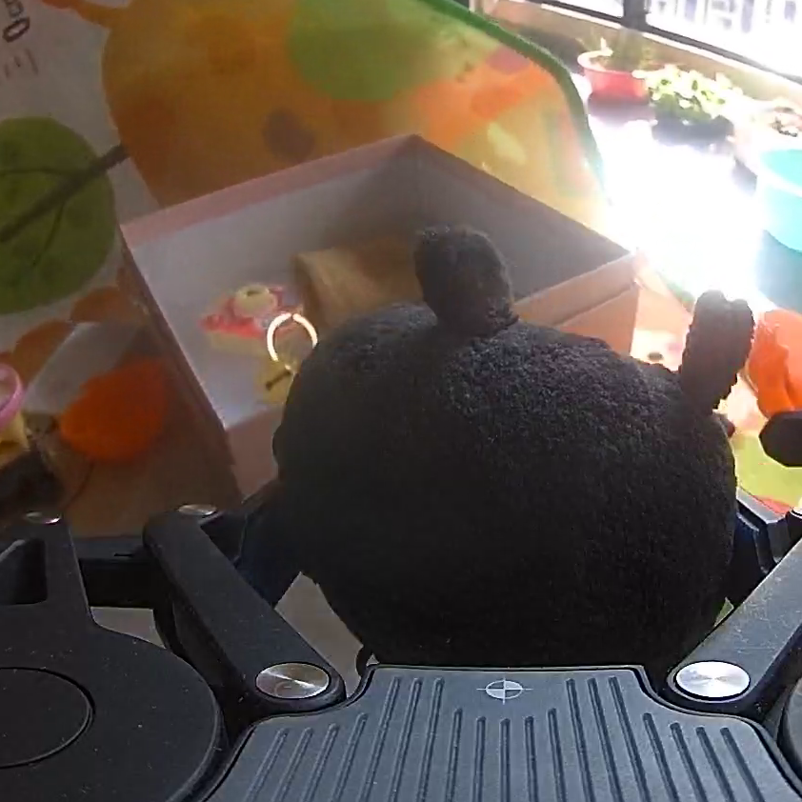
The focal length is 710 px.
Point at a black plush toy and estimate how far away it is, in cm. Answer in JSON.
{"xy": [496, 491], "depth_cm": 8.6}
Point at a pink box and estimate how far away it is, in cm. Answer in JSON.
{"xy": [194, 250], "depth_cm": 38.2}
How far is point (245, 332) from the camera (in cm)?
35.4
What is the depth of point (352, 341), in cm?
10.3
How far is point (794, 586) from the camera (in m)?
0.076
